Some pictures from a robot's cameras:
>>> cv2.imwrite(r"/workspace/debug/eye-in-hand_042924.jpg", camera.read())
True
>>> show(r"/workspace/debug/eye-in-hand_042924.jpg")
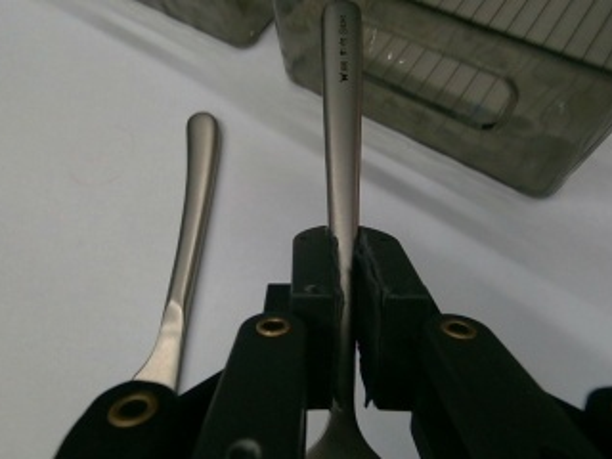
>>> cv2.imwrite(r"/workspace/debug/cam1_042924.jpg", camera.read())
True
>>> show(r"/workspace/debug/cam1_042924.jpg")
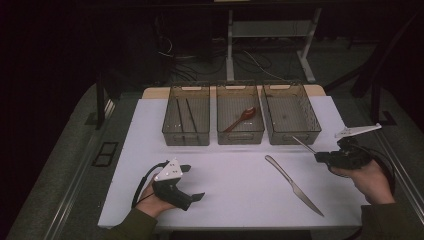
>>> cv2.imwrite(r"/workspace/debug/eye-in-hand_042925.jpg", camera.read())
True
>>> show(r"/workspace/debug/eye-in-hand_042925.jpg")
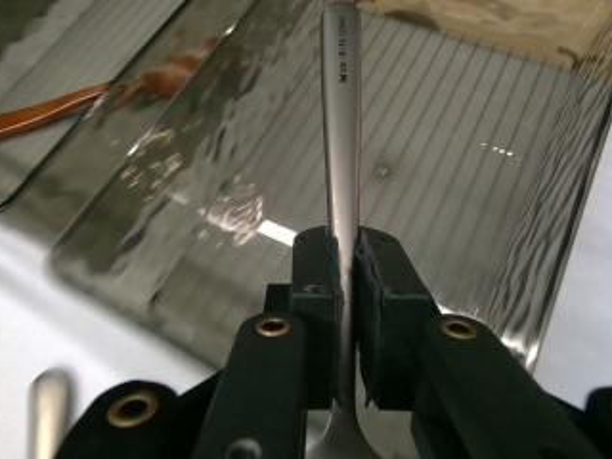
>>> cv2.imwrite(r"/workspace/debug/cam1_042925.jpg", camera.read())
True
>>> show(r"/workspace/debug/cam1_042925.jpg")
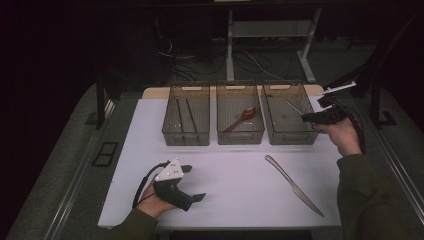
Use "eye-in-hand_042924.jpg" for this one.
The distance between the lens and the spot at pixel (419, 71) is 6.5 inches.
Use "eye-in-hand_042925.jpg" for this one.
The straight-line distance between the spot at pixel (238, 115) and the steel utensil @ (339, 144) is 5.0 inches.
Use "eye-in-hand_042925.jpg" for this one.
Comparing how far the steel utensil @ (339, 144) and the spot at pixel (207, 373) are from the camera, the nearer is the steel utensil @ (339, 144).
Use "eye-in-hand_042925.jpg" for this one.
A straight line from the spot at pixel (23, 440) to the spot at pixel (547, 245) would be 9.4 inches long.
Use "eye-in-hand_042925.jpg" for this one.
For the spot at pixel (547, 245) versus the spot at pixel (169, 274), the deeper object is the spot at pixel (169, 274).
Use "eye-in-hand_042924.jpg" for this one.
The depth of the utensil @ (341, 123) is 4.1 inches.
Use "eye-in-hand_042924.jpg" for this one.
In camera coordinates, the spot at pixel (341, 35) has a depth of 4.4 inches.
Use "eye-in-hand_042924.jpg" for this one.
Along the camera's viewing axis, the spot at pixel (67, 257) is 8.1 inches out.
